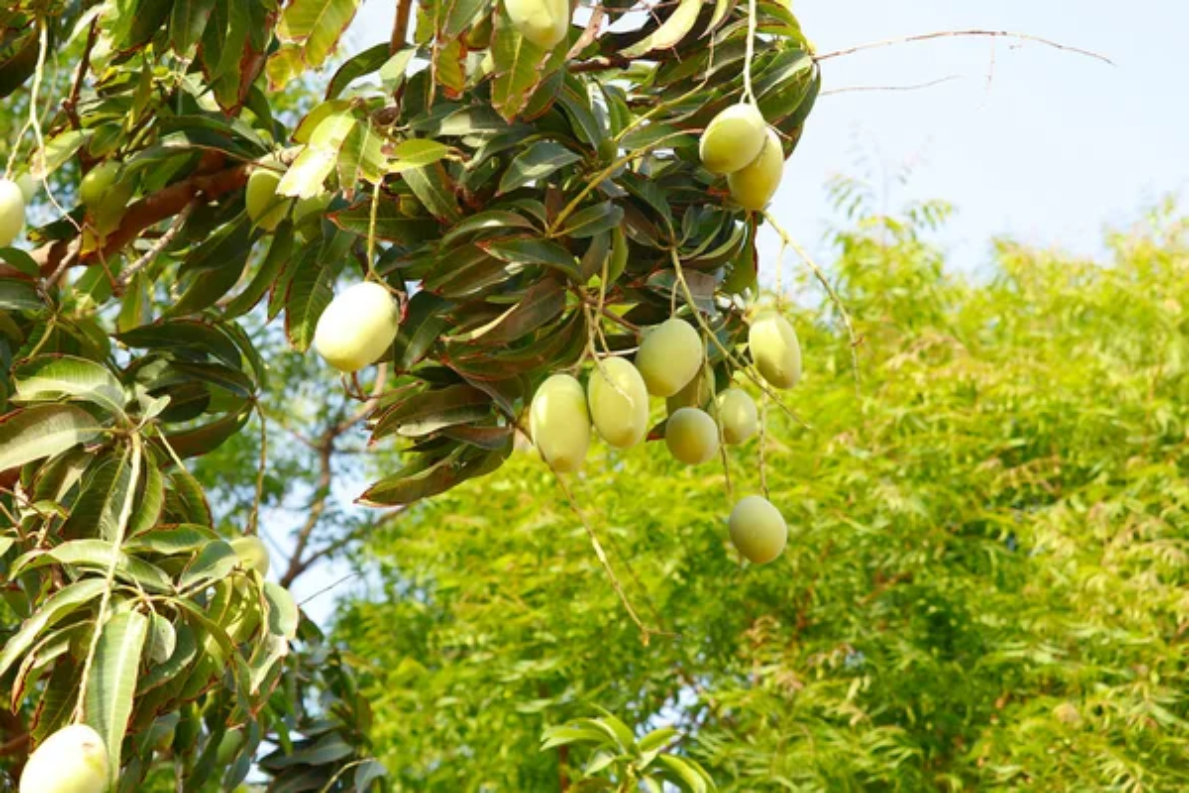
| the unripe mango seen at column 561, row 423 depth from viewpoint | 84.5 inches. |
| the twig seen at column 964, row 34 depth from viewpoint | 87.3 inches. |
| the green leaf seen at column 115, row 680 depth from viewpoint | 77.2 inches. |
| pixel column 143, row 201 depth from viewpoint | 105.7 inches. |
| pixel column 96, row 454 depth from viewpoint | 92.0 inches. |
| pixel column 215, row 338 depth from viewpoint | 105.9 inches. |
